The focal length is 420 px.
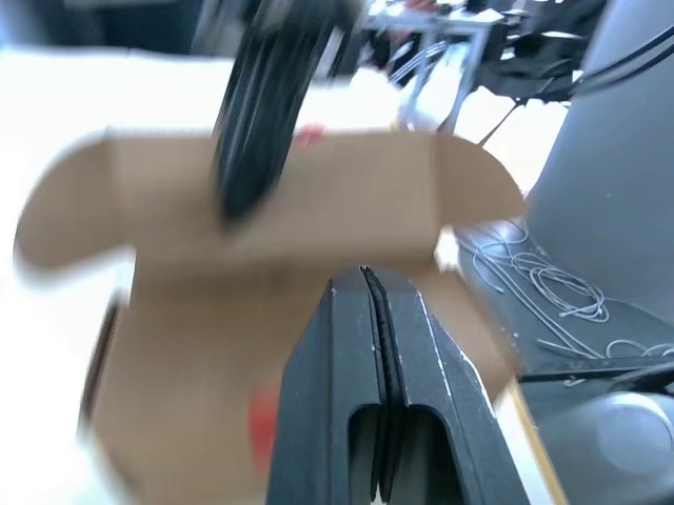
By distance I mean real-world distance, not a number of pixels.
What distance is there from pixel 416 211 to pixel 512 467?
13.4 cm

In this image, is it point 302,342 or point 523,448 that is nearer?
point 302,342

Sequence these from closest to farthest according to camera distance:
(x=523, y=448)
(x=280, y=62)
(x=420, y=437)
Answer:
(x=420, y=437) < (x=280, y=62) < (x=523, y=448)

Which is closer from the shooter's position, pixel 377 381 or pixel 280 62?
pixel 377 381

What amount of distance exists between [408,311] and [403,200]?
11.5 cm

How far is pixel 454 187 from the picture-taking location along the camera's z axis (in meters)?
0.182

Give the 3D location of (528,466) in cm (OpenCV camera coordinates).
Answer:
(9.5, 10.7, 20.2)

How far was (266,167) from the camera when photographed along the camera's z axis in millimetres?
151

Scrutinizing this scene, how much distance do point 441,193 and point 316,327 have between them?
12.8 centimetres

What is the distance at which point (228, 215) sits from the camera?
15.4cm

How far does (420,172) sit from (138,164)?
11.7cm

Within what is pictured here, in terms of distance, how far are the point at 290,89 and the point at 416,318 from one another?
0.105 metres

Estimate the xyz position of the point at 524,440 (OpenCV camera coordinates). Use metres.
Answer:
(0.098, 0.099, 0.212)

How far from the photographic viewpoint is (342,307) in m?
0.071

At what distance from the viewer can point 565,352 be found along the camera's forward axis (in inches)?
43.02

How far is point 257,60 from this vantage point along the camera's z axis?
13.9 cm

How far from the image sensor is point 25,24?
2.698ft

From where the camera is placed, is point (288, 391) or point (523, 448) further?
point (523, 448)

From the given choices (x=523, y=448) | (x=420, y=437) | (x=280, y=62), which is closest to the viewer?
(x=420, y=437)

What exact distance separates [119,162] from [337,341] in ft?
0.447

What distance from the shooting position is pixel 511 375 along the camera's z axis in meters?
0.151

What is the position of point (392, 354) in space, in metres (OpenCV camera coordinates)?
(0.008, 0.016, 0.063)

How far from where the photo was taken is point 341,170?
17.4cm
